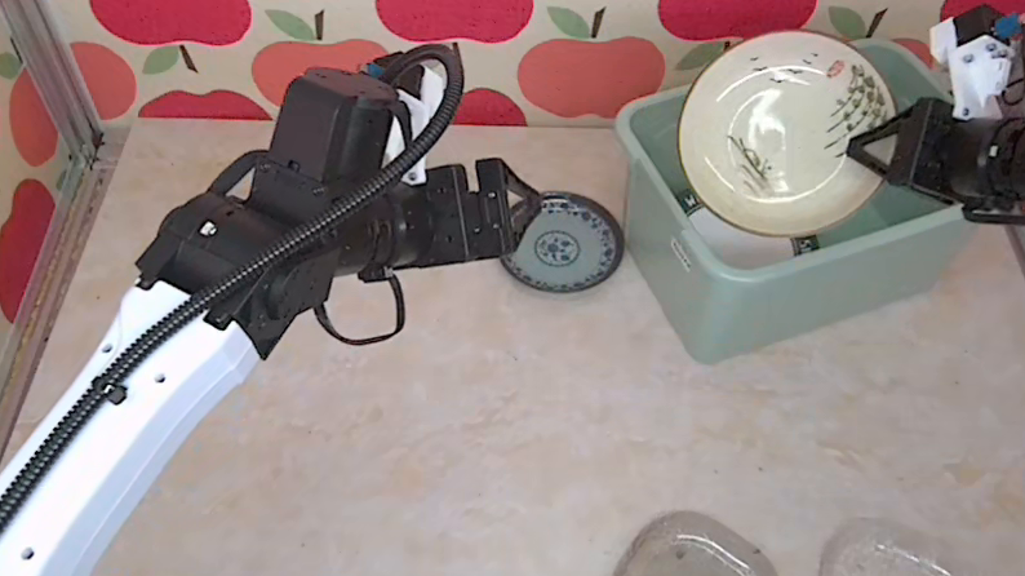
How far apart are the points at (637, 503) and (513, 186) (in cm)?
41.9
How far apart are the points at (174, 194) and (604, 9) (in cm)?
57.8
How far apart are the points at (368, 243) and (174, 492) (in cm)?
48.4
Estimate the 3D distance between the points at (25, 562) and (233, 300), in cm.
14.6
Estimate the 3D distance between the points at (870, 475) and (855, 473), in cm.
1.5
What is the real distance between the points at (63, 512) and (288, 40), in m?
0.820
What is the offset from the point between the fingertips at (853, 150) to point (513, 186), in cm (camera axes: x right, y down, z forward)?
-28.9, 3.5, -13.4
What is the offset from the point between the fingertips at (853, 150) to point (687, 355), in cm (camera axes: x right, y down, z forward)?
-9.0, 20.4, 23.3
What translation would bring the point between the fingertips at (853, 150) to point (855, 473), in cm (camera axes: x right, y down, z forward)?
6.1, 31.1, 15.4
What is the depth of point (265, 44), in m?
1.178
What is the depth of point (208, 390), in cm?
47.7
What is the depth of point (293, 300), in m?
0.502
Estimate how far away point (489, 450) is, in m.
0.957
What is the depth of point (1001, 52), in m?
0.705
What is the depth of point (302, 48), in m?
1.169
